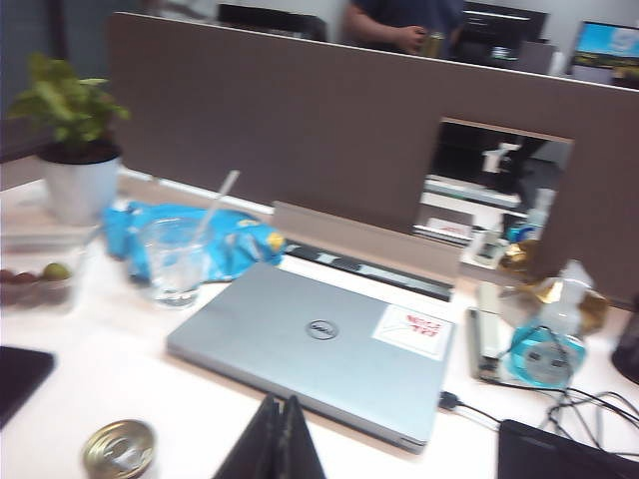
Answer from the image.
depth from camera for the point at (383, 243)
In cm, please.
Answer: 82.8 cm
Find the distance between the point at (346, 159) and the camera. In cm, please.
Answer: 83.2 cm
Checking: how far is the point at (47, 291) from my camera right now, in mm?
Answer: 573 mm
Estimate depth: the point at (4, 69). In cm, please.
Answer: 236.2 cm
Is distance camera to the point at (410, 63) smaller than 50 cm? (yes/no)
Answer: no
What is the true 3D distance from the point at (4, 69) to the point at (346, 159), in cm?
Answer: 241.2 cm
